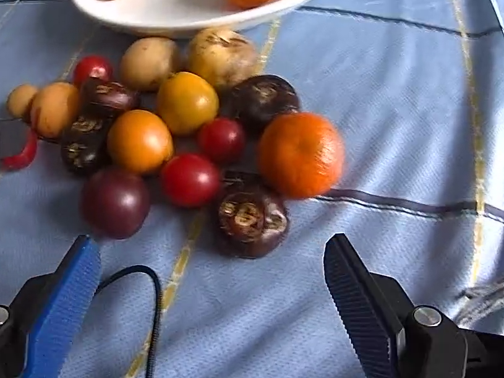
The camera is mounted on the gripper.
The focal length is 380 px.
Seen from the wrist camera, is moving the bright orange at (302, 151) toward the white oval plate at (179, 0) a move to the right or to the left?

left

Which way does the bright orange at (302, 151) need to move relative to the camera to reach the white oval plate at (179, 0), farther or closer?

farther

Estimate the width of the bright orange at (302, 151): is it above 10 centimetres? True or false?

false

